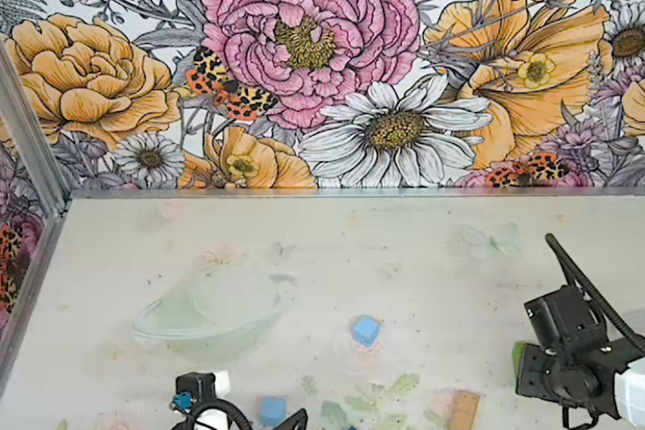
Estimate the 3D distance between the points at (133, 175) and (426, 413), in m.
0.706
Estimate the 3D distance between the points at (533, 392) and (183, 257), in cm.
62.7
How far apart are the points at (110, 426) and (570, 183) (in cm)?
92.2
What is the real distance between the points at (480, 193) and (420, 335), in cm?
37.4
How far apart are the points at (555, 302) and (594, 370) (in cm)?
9.2
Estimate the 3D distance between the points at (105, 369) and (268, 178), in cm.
46.1
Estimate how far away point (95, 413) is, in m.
0.953
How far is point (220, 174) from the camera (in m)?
1.252
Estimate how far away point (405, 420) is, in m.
0.951
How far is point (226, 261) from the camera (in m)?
1.138
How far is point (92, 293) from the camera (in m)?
1.095
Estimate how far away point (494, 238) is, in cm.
116.4
